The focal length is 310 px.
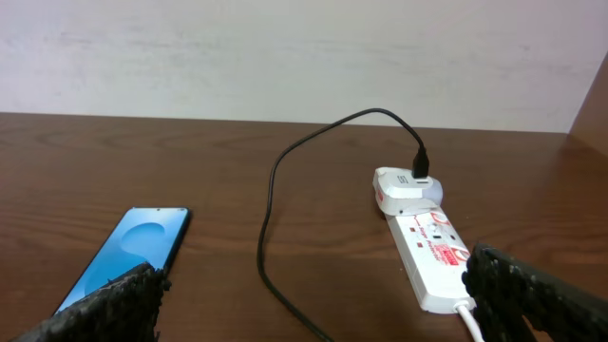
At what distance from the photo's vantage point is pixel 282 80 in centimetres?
55.8

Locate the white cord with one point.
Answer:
[467,318]

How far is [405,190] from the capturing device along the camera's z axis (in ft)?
1.061

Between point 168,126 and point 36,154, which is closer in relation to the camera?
point 36,154

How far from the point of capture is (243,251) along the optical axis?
0.314m

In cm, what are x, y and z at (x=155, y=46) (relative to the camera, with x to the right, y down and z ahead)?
(-25.4, -21.5, 53.3)

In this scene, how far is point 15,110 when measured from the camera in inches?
23.57

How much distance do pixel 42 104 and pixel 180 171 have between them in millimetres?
392

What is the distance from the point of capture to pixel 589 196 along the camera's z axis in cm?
43.1

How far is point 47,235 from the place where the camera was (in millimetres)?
317

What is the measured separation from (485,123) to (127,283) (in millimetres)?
667

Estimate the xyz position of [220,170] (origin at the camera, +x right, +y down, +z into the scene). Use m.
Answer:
(-0.114, 0.001, 0.438)

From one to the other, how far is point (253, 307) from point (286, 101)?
400mm

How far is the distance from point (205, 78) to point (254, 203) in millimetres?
298

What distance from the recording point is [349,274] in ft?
0.976

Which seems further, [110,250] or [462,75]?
[462,75]

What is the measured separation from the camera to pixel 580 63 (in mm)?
536

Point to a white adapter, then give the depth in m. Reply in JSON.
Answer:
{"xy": [404, 185], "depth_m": 0.327}

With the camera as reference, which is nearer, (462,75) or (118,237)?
(118,237)
